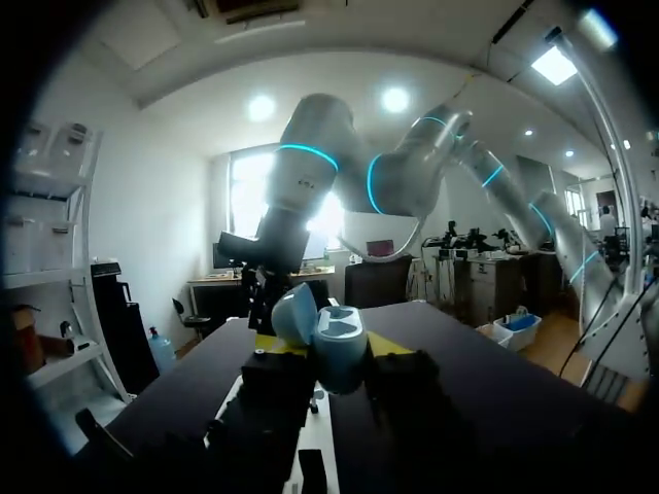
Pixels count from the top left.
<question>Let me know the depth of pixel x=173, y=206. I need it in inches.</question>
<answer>About 74.2 in.</answer>
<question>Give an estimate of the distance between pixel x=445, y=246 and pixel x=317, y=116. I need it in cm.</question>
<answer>About 205.7 cm.</answer>
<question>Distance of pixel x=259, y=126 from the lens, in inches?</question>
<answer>About 85.8 in.</answer>
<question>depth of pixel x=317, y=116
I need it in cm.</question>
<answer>About 25.7 cm.</answer>
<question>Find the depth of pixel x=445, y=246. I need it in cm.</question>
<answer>About 199.5 cm.</answer>
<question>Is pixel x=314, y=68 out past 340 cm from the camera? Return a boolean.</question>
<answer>False</answer>
